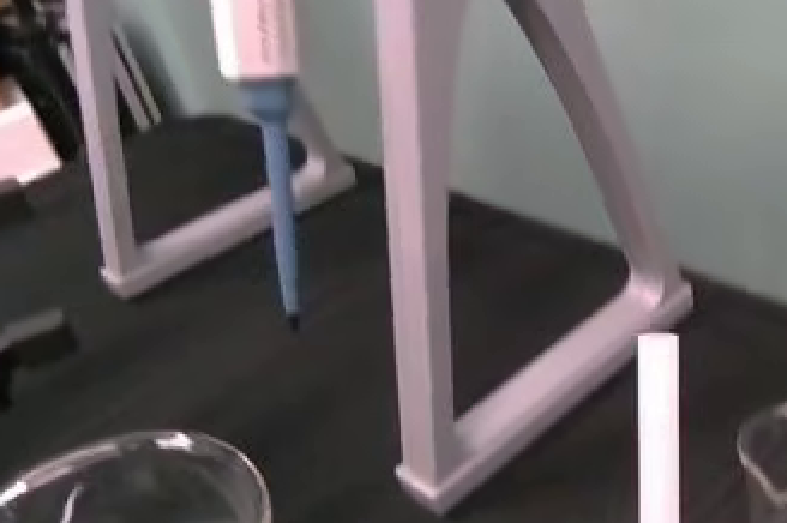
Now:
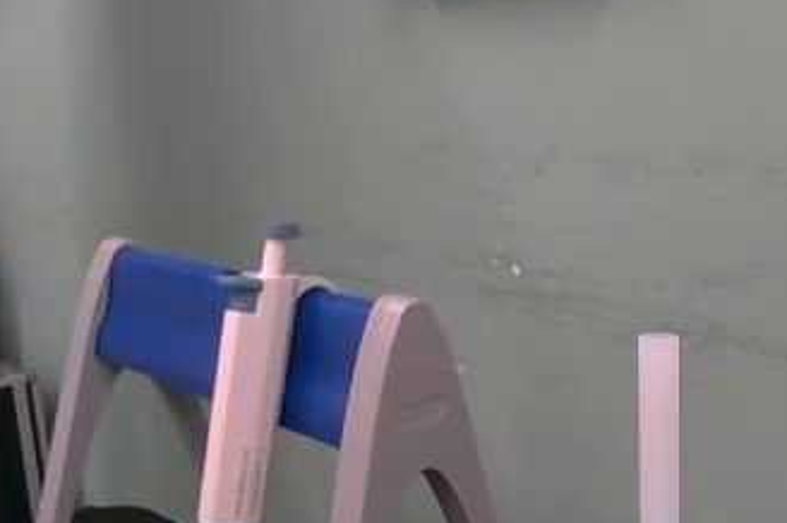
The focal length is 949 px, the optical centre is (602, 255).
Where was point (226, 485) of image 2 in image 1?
[243, 22]
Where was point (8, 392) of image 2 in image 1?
hidden
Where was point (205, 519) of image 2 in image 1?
[228, 69]
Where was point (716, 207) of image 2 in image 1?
out of view
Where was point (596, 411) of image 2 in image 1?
out of view
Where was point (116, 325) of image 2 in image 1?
out of view
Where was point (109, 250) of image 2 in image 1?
out of view
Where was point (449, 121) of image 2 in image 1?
out of view
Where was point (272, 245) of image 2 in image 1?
out of view
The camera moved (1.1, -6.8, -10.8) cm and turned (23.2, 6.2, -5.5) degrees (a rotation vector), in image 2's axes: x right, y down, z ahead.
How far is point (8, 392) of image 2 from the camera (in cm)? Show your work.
Same point in image 1: hidden, so can't triangulate
Depth ≈ 148.0 cm
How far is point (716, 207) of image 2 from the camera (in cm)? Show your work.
Same point in image 1: out of view, so can't triangulate
Depth ≈ 74.6 cm
